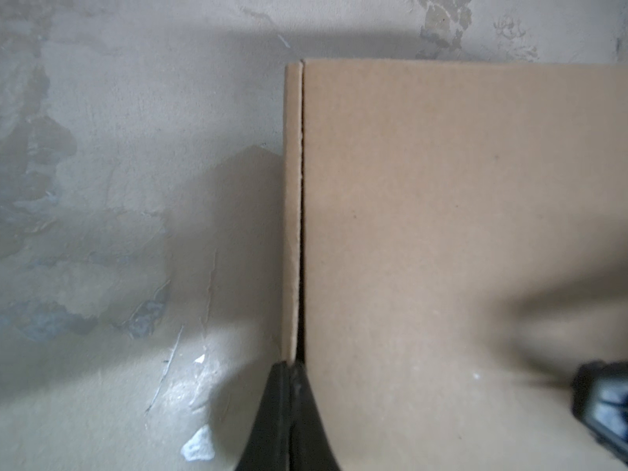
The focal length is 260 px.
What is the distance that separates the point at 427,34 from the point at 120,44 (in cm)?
21.6

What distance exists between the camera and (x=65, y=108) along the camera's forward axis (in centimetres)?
10.3

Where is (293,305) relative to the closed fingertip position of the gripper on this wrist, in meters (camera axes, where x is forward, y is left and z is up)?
(0.004, -0.003, 0.024)

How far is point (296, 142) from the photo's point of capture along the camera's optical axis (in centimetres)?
9.9

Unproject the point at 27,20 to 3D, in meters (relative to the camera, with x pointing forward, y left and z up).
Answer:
(0.096, 0.121, 0.085)

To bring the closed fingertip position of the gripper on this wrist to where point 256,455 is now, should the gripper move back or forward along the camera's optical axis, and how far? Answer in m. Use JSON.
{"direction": "back", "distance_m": 0.036}

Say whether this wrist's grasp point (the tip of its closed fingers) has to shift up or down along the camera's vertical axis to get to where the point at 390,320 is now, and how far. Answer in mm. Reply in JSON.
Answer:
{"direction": "up", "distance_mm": 17}

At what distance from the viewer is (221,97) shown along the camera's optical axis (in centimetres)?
13.6

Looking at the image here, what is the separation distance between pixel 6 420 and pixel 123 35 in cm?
16.5

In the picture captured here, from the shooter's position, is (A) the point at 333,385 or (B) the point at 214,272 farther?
(B) the point at 214,272

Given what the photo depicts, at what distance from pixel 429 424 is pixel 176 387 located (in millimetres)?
116

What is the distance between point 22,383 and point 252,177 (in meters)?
0.13

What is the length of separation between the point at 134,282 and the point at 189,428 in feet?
0.25

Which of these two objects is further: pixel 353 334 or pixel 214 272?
pixel 214 272

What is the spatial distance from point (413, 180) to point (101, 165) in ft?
0.45

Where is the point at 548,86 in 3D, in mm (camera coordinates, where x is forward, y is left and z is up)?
(123, -100, 60)

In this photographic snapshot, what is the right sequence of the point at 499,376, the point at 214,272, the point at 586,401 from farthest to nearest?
1. the point at 214,272
2. the point at 499,376
3. the point at 586,401

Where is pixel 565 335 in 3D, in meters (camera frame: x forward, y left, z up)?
(0.122, -0.102, -0.038)

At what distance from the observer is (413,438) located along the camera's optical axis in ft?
0.36

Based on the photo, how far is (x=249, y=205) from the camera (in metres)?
0.14

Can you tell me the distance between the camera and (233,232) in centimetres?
14.1

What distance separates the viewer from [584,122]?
126mm

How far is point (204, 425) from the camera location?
0.446 feet

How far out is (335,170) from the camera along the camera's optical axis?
0.10m

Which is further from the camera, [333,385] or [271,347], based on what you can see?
[271,347]

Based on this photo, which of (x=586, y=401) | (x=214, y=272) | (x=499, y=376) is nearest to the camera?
(x=586, y=401)

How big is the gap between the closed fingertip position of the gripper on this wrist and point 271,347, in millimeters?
62
